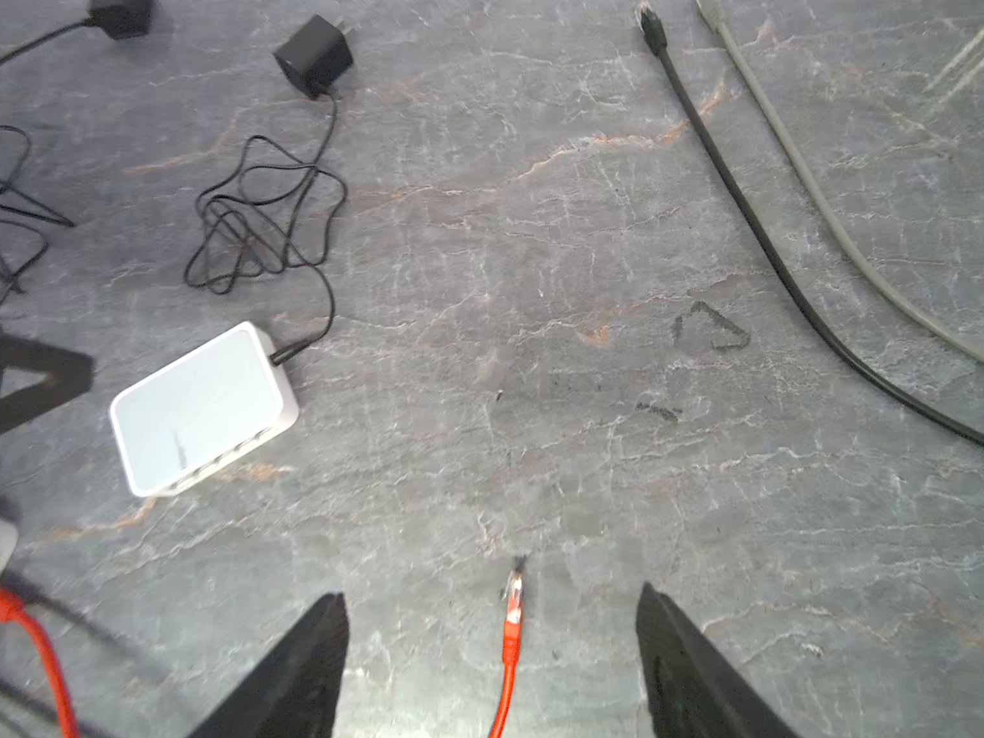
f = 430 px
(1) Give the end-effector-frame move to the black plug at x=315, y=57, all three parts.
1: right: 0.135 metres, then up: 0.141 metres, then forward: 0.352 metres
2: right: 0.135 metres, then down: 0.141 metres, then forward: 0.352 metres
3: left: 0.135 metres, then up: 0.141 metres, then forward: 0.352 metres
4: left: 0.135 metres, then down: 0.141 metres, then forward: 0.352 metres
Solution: 3: left: 0.135 metres, then up: 0.141 metres, then forward: 0.352 metres
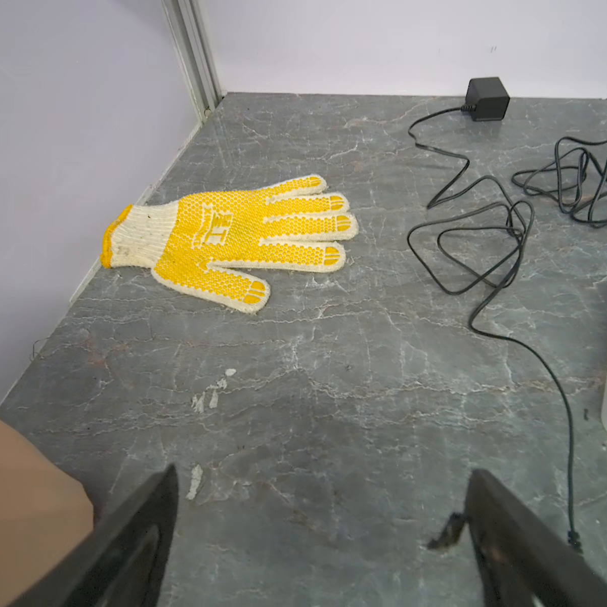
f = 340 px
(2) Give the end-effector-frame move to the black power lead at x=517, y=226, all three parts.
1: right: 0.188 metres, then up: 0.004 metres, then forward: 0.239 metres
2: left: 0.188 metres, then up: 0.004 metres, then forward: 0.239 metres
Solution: 1: right: 0.188 metres, then up: 0.004 metres, then forward: 0.239 metres
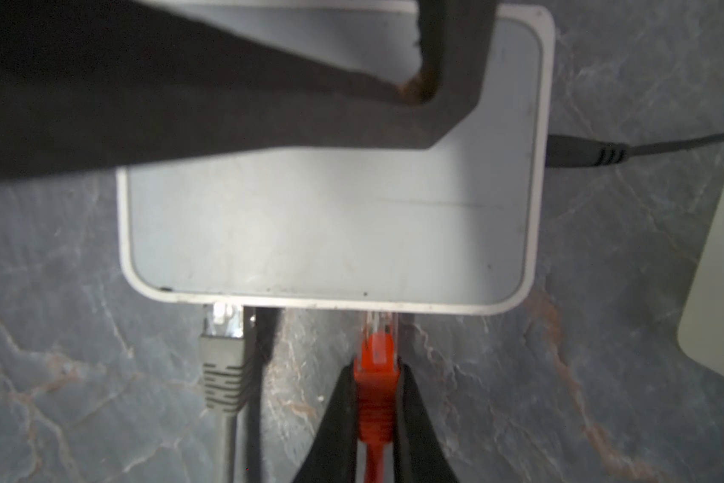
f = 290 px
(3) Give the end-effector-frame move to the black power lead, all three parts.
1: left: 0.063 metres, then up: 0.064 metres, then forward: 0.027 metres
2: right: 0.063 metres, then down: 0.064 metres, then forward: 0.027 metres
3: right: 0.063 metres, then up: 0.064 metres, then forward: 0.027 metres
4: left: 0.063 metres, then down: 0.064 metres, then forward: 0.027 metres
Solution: 3: right: 0.063 metres, then up: 0.064 metres, then forward: 0.027 metres
